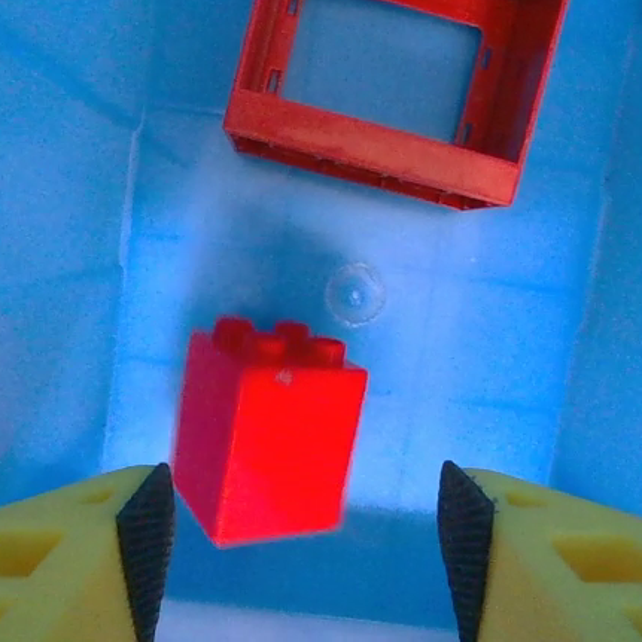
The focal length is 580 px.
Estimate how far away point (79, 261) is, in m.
0.129
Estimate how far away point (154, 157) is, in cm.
15.3
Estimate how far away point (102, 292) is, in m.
0.144
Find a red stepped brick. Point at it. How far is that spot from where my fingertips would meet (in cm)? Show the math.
Where the fingertips would meet: at (307, 496), depth: about 9.3 cm
Red stepped brick: at (271, 402), depth: about 11.8 cm
Ahead = object depth - fingertip depth = 11.8 - 9.3 = 2.5 cm
Right of the fingertips: about -0.7 cm
Down from the fingertips: about -1.0 cm
Straight-line distance = sqrt(ahead^2 + right^2 + down^2) = sqrt(2.5^2 + (-0.7)^2 + (-1.0)^2) = 2.8 cm
